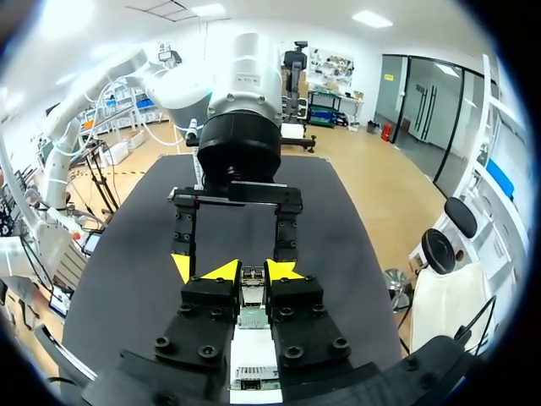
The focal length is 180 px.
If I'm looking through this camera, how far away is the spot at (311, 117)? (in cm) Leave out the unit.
319.6
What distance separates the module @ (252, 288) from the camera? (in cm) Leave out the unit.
11.9
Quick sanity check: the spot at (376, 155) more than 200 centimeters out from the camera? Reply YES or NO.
YES.
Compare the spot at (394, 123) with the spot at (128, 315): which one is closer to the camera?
spot at (128, 315)
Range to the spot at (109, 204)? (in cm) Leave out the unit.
128.5
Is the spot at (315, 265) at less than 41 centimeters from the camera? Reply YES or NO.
YES.
